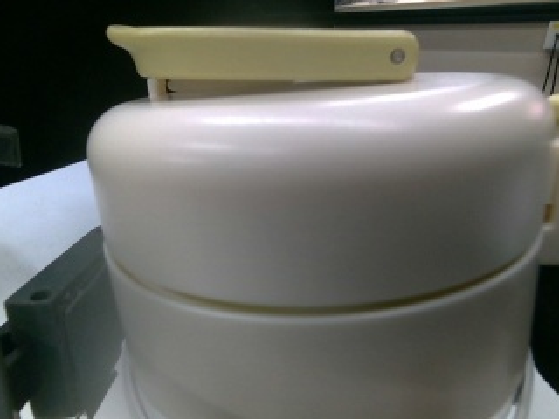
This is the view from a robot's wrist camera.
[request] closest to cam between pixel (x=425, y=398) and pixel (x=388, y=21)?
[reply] Pixel (x=425, y=398).
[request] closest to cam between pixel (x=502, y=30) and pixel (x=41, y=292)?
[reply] Pixel (x=41, y=292).
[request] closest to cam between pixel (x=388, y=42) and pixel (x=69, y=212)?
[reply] Pixel (x=388, y=42).
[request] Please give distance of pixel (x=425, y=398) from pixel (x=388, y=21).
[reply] Somewhere around 146.6 cm.
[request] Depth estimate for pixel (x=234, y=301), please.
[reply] Pixel (x=234, y=301) sits about 5.0 cm away.
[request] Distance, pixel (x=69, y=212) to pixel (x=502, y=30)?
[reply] Approximately 131.9 cm.
